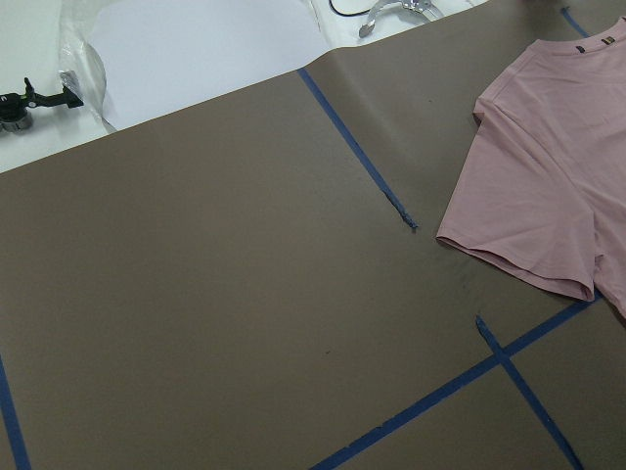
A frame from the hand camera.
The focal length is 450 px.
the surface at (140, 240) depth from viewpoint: 453 millimetres
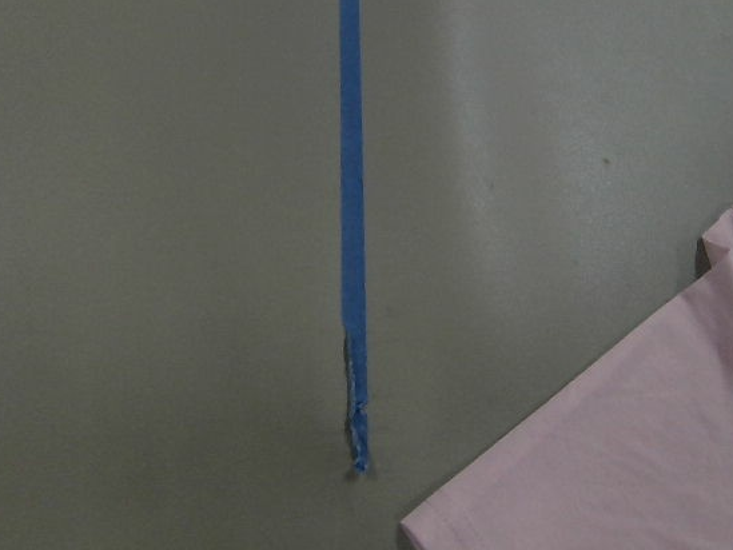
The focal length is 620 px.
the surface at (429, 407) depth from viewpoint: 240 millimetres
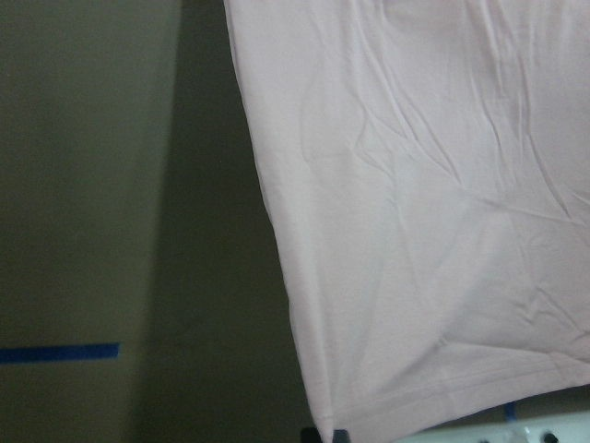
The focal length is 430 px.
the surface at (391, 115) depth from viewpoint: 291 millimetres
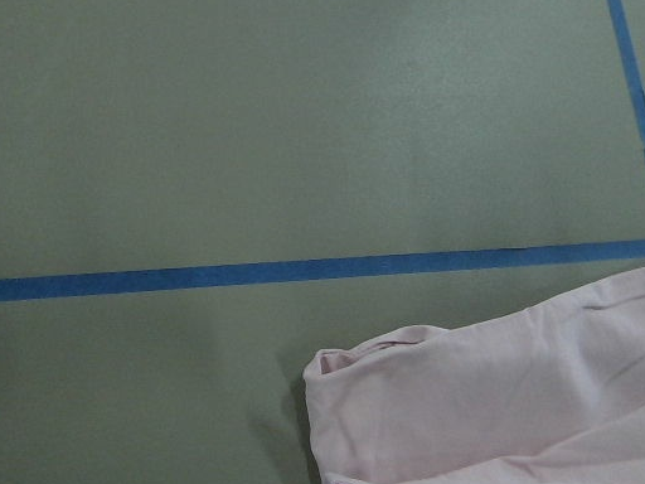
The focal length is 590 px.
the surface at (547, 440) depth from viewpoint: 287 millimetres
